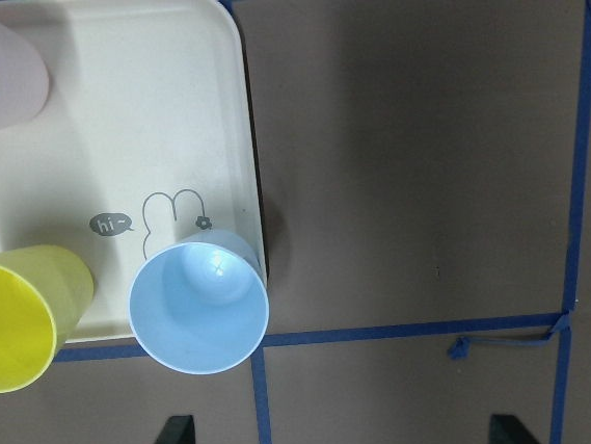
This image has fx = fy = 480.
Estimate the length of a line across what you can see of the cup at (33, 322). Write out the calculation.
Actual span ≈ 8.3 cm
Opposite edges: (33, 246), (33, 380)
Span in pixels = 380 - 246 = 134 px
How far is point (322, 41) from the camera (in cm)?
31.0
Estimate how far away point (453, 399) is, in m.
0.38
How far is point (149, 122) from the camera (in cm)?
31.6
